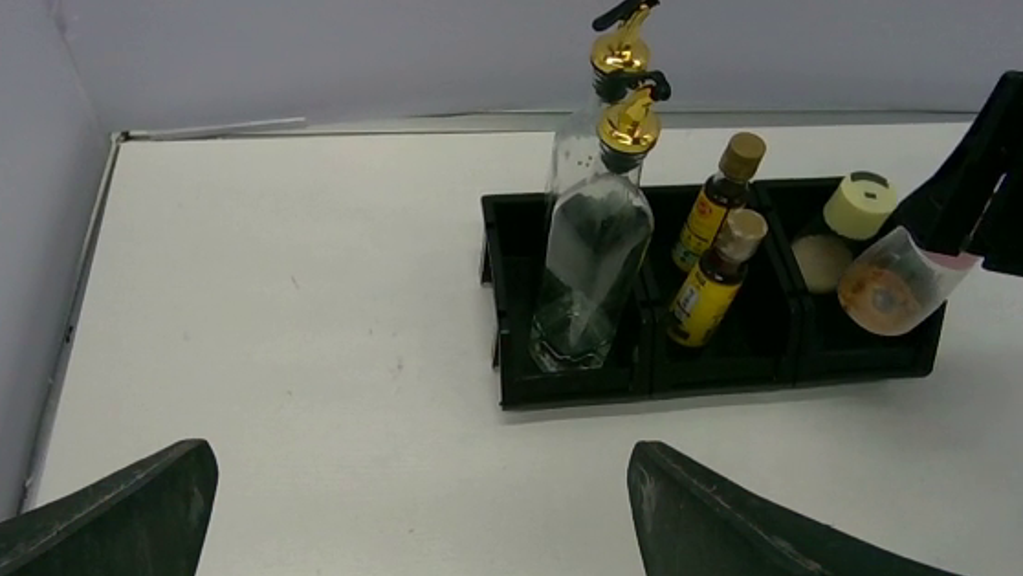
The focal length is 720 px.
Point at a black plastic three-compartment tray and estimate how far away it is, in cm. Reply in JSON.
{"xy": [783, 336], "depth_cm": 57.6}
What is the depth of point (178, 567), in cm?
13.0
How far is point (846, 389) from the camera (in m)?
0.612
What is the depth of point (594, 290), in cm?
50.2
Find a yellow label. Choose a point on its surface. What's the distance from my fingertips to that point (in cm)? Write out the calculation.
Where the fingertips would meet: at (423, 452), depth ≈ 14.9 cm
Yellow label: at (699, 309), depth ≈ 57.3 cm
Ahead = object depth - fingertip depth = 57.3 - 14.9 = 42.4 cm
Right of the fingertips ≈ 20.5 cm
Down from the fingertips ≈ -6.6 cm
Distance = sqrt(ahead^2 + right^2 + down^2) = sqrt(42.4^2 + 20.5^2 + (-6.6)^2) = 47.6 cm
